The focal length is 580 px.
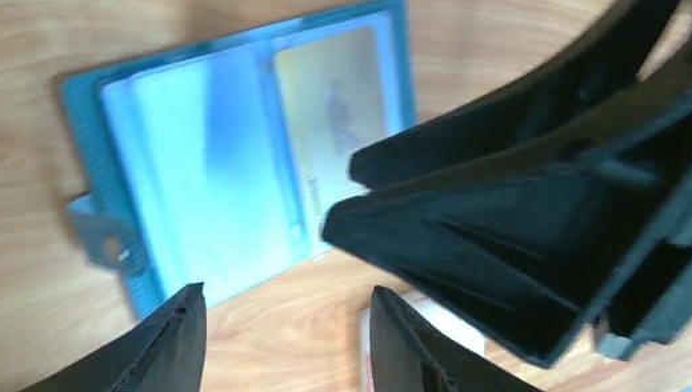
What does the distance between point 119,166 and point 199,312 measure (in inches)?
3.68

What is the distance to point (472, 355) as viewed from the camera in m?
0.100

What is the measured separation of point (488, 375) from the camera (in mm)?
91

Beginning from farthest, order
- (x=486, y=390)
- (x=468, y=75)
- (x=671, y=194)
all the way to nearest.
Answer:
(x=468, y=75)
(x=671, y=194)
(x=486, y=390)

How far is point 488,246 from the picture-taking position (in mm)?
172

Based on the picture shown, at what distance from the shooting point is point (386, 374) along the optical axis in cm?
12.0

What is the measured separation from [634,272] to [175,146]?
153 mm

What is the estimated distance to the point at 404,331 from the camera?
11.0 cm

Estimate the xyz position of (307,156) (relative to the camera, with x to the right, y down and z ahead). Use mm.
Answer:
(-17, -17, 248)

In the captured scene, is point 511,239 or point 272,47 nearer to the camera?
point 511,239

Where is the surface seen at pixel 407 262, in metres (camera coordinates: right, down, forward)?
(0.019, 0.021, 0.183)

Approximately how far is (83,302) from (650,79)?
0.194 meters

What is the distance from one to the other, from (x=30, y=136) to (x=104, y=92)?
30 mm

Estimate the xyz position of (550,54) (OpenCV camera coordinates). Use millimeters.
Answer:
(118, -83, 354)

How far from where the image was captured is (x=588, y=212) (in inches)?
6.16

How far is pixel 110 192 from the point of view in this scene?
0.652 ft

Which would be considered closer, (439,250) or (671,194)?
(671,194)

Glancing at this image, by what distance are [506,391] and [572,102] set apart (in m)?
0.128

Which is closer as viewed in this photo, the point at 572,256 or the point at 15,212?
the point at 572,256

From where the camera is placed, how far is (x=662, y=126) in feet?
0.436

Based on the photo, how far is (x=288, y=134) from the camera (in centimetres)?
23.9

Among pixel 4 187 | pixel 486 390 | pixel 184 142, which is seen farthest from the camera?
pixel 184 142
